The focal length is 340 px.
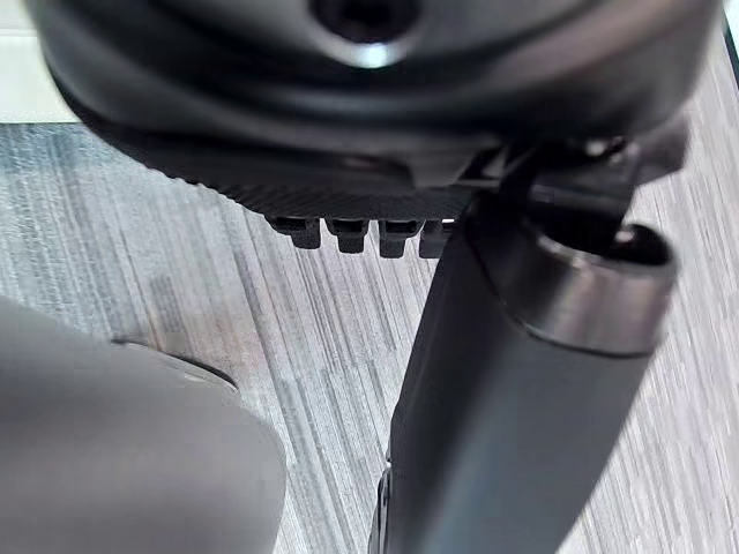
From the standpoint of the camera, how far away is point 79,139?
523 mm

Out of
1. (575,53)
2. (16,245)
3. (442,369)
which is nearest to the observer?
(575,53)

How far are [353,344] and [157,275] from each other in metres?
0.341

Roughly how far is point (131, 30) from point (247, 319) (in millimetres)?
589

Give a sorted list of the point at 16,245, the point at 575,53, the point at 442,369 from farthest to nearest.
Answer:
the point at 16,245, the point at 442,369, the point at 575,53

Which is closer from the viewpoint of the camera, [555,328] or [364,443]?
[555,328]

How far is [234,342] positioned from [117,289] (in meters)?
0.194

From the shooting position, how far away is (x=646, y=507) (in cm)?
78.3

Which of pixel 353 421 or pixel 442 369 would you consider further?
pixel 353 421

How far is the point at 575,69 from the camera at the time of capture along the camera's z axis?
3.9cm

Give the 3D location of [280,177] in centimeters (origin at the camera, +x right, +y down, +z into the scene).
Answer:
(-1.6, -1.8, 5.4)

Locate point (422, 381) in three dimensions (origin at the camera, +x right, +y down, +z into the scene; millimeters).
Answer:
(7, 17, 67)

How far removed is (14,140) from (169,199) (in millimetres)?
234

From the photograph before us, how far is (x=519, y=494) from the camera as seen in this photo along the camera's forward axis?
60 mm

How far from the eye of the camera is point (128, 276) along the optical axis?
54.3cm

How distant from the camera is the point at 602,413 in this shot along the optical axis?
5.3 cm

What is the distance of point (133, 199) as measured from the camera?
0.542 metres

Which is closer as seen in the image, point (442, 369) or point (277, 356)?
point (442, 369)

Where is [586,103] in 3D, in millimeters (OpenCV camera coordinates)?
(25, -24, 43)

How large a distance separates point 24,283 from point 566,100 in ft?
2.380

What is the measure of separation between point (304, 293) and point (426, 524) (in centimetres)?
56.5

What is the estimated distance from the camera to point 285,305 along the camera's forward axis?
0.603m

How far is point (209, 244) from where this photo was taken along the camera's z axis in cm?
56.9
